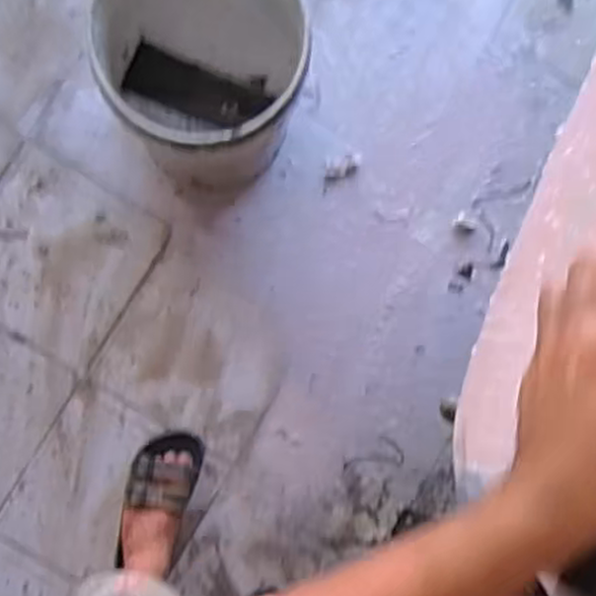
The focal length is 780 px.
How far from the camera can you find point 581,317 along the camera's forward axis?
1.243ft

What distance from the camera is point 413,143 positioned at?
4.637ft

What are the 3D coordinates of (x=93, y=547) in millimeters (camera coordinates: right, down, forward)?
(-335, 407, 1251)

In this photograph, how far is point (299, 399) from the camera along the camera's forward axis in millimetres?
1335

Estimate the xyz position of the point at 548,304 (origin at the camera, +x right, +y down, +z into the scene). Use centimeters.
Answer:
(13.1, 0.4, 41.2)

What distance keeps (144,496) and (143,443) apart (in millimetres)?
92

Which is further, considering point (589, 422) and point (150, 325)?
point (150, 325)

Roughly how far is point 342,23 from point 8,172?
642 millimetres

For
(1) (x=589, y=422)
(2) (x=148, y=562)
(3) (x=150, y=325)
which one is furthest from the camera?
(3) (x=150, y=325)

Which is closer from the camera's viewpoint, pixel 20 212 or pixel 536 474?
pixel 536 474

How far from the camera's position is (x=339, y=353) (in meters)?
1.347

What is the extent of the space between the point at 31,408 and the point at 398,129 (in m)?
0.796

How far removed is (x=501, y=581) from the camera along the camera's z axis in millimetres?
339

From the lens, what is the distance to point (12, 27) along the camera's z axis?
1.397 m

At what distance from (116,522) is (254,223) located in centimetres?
55.1

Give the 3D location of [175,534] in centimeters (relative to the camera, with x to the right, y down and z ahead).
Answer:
(-20.0, 38.5, 124.8)

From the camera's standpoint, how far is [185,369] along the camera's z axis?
1.330 metres

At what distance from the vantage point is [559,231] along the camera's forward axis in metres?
0.542

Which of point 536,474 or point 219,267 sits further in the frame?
point 219,267

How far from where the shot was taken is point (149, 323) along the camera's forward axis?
4.385ft

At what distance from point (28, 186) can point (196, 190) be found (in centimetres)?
29.0

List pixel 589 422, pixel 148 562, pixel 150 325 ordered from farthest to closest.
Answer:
pixel 150 325 > pixel 148 562 > pixel 589 422

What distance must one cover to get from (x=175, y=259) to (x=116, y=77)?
1.004 ft
